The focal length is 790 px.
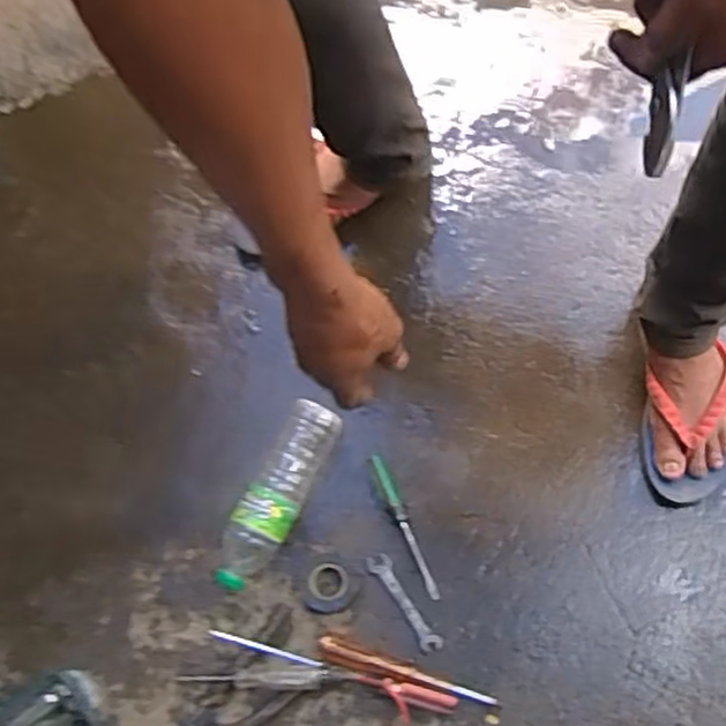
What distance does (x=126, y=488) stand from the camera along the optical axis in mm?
935

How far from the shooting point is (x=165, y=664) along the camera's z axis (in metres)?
0.84

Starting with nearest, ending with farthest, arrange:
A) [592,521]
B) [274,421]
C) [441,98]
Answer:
1. [592,521]
2. [274,421]
3. [441,98]

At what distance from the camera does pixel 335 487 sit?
89.6cm

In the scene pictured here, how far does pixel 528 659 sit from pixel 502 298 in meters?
0.42

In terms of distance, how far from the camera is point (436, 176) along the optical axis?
1029 mm

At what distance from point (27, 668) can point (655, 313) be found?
2.514ft

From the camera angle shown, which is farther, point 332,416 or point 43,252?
point 43,252

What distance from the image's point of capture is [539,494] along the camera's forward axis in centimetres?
86.3

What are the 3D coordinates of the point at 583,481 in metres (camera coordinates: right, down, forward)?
(0.251, 0.134, 0.861)

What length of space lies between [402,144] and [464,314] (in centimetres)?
20.1

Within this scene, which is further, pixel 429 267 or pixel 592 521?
pixel 429 267

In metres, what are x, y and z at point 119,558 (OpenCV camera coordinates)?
(-0.269, 0.221, 0.899)

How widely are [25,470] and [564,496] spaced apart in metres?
0.62

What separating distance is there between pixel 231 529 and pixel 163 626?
12.9 cm

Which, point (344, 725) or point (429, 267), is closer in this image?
point (344, 725)

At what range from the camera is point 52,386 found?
0.99 meters

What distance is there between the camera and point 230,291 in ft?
3.29

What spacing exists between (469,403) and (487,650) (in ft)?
0.93

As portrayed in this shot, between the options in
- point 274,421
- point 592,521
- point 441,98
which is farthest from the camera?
point 441,98

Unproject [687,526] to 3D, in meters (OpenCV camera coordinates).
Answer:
(0.363, 0.182, 0.829)

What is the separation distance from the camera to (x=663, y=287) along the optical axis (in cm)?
77.7

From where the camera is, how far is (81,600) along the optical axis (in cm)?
88.6
